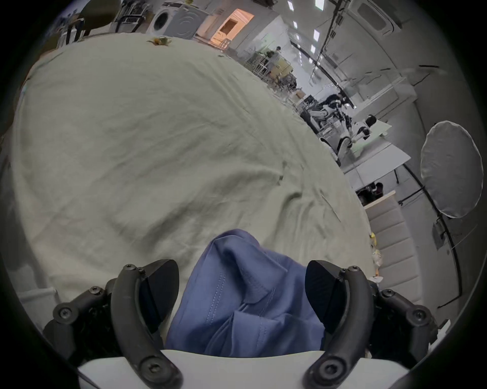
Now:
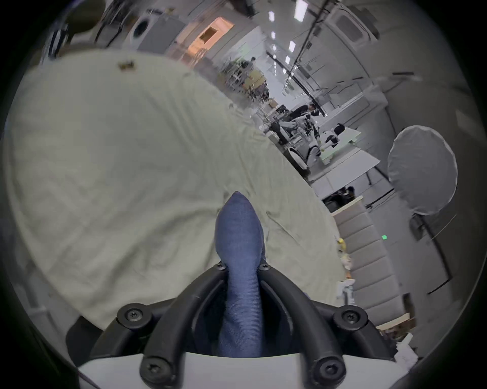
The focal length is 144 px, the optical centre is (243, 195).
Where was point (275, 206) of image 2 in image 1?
[324, 187]
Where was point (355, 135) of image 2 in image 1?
[386, 129]
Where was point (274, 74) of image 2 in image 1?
[300, 64]
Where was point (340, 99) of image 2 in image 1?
[369, 91]
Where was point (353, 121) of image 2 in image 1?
[383, 114]
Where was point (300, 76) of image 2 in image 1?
[327, 65]
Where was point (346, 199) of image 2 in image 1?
[374, 196]
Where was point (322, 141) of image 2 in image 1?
[353, 132]
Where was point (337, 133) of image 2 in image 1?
[369, 124]
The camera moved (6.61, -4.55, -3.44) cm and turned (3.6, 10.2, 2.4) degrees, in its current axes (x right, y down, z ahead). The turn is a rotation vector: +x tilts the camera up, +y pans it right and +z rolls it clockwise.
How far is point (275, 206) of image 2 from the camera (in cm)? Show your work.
In image 1: (324, 187)
Lens distortion: too large to triangulate
Estimated depth: about 46.8 cm
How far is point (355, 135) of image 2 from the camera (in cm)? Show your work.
In image 1: (386, 129)
Lens distortion: too large to triangulate
Estimated depth: about 293.3 cm
